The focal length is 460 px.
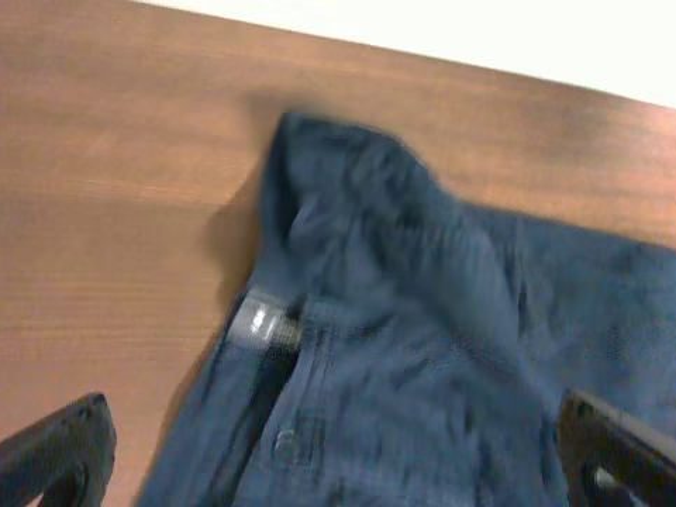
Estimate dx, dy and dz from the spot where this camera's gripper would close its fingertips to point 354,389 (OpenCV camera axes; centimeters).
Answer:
(1.2, 6.4, 23.5)

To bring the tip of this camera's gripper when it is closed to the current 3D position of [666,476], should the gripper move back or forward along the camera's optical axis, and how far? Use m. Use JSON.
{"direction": "back", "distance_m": 0.031}

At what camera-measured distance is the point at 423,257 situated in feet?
1.088

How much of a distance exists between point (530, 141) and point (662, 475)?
41.7 cm

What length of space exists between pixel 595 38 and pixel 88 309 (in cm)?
44.7

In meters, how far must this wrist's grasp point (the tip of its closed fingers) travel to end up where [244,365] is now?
0.229

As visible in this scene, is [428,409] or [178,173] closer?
[178,173]

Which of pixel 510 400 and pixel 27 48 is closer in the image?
pixel 27 48

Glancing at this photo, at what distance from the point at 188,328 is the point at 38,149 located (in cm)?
14.8

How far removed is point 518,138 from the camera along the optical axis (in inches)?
16.94

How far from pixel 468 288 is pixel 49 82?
31.9 cm

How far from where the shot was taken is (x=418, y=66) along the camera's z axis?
1.317ft

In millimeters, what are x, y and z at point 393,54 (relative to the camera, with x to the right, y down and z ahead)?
(48, -172, 394)

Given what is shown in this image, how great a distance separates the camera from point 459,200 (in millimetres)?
396

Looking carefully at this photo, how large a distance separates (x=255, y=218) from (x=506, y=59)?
27.8 cm

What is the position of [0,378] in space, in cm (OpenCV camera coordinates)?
(-19.8, 7.3, 26.6)

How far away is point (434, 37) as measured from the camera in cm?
38.2

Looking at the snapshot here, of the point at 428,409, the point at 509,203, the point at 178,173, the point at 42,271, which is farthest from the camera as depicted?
the point at 509,203

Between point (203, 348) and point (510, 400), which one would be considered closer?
point (203, 348)

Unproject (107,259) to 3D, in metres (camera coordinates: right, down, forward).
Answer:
(-0.149, 0.004, 0.294)

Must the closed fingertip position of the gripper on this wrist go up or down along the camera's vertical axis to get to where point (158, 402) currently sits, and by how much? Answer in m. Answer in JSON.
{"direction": "down", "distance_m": 0.062}

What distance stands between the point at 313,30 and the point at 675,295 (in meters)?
0.444

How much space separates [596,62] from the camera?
0.424 meters

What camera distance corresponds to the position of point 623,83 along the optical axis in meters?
0.464

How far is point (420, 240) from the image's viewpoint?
0.330 meters

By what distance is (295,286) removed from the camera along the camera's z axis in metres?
0.320

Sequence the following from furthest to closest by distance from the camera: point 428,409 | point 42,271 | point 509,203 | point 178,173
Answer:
1. point 509,203
2. point 428,409
3. point 178,173
4. point 42,271
